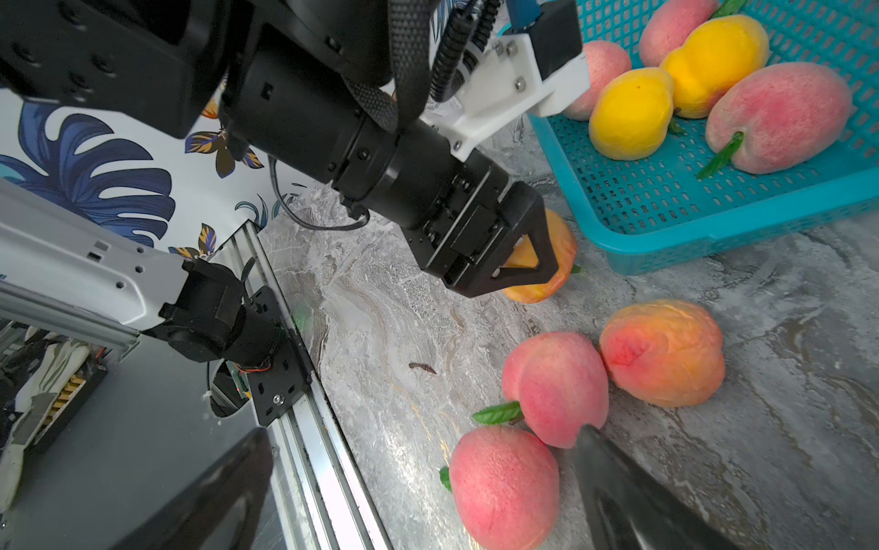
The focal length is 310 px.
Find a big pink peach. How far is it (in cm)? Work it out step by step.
Location: (554, 376)
Edge pixels: (522, 412), (600, 357)
Span in the image = √((600 − 522)² + (412 − 357)²) = 95 px
Physical span ≈ 6.6 cm
Depth = focal length × physical span / span in the image = 310 × 6.6 / 95 = 21.5 cm
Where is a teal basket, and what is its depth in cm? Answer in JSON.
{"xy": [755, 211], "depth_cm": 18.0}
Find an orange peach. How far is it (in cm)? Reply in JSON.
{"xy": [660, 342], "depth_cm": 19.8}
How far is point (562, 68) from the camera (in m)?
0.165
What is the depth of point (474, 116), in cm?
17.6
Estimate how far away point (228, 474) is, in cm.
7.4
